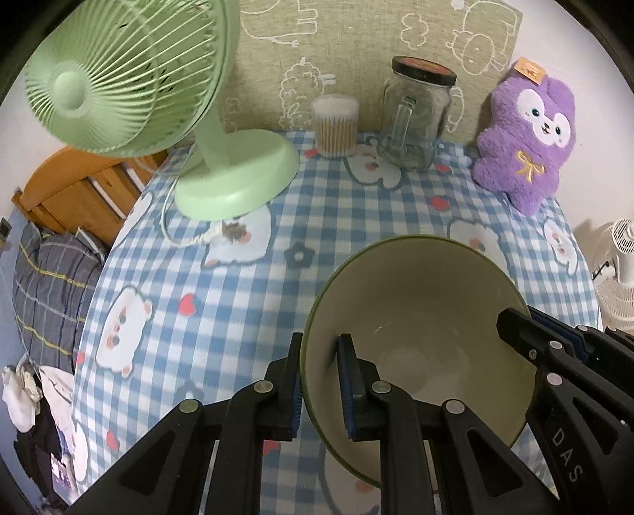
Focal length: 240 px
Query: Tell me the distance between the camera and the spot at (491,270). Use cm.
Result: 11.5 cm
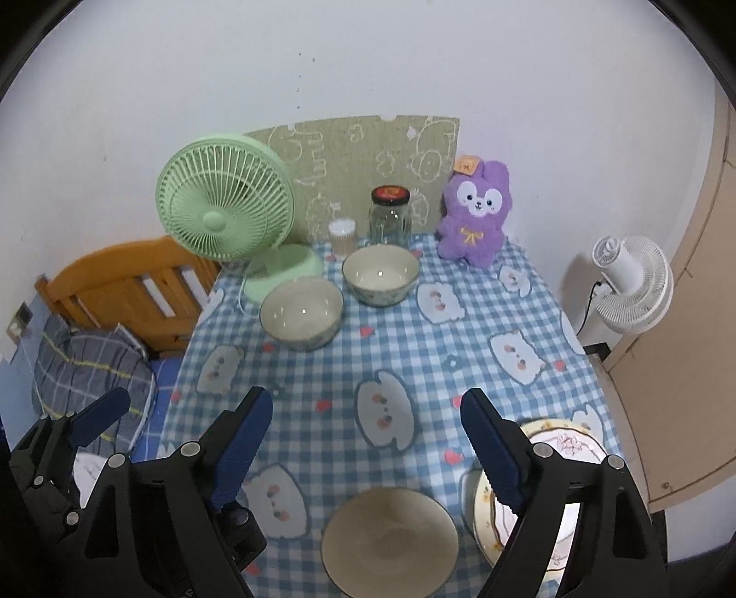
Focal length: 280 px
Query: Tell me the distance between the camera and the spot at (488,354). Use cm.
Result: 41.2 cm
